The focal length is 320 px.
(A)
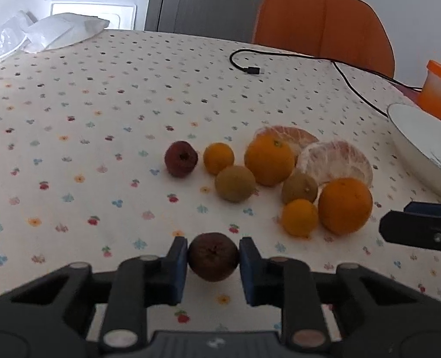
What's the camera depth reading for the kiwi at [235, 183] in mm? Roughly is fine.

That's 223 millimetres.

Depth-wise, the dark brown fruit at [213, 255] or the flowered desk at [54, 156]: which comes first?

The dark brown fruit is in front.

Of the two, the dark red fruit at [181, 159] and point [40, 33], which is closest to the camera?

The dark red fruit at [181, 159] is closer to the camera.

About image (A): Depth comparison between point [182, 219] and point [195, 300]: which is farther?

Farther: point [182, 219]

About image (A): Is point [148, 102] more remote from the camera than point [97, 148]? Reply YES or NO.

YES

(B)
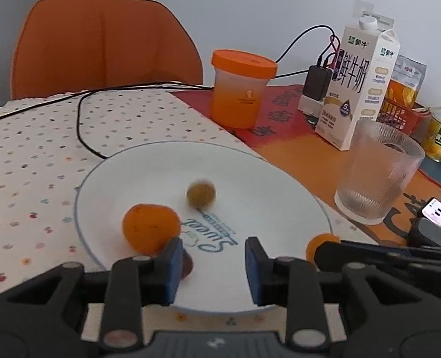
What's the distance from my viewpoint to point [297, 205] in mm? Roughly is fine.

About 295 millimetres from the camera.

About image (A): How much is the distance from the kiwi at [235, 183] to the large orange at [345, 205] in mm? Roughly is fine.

Around 80 millimetres, point to point.

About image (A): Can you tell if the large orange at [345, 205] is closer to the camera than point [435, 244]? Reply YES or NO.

NO

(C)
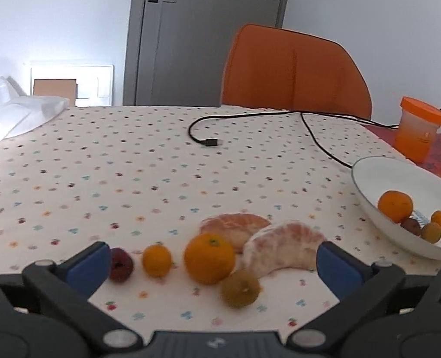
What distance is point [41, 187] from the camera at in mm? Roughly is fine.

Depth: 301 millimetres.

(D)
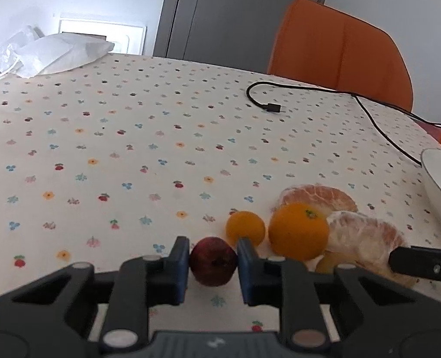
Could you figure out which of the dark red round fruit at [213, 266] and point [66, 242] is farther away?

I'd go with point [66, 242].

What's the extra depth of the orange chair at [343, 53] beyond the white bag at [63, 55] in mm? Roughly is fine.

Approximately 458 millimetres.

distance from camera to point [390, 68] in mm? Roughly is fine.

Looks like 799 millimetres.

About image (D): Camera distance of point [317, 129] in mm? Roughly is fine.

I'd say 397 millimetres.

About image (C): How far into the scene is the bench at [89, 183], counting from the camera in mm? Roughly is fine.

It's about 325 millimetres away.

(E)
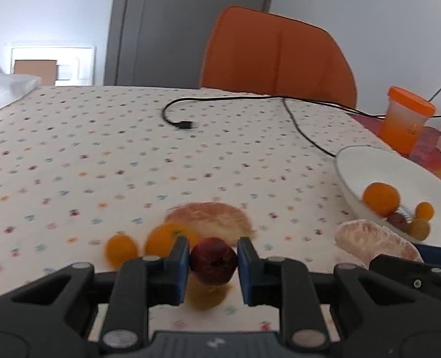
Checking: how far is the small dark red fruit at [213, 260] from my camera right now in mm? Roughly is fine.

Around 134 millimetres.

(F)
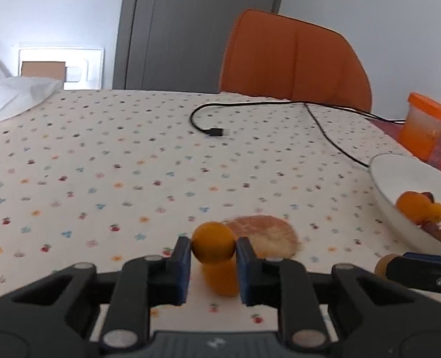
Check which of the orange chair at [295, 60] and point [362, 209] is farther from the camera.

Looks like the orange chair at [295, 60].

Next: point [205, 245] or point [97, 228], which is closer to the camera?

Looks like point [205, 245].

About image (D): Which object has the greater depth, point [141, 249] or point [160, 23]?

That would be point [160, 23].

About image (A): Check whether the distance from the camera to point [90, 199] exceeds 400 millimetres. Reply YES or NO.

NO

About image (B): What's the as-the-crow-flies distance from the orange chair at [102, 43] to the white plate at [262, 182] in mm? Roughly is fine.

I get 595 millimetres.

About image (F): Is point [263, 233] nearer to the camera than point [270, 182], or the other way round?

Looks like point [263, 233].

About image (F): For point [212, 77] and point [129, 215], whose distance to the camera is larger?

Point [212, 77] is more distant.

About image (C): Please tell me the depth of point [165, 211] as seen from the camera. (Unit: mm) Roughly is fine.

Looks like 309 millimetres.

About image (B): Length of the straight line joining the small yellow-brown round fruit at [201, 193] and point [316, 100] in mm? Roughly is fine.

My estimate is 438 millimetres.

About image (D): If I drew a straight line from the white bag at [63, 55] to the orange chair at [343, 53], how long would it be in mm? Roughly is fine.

About 725 millimetres.

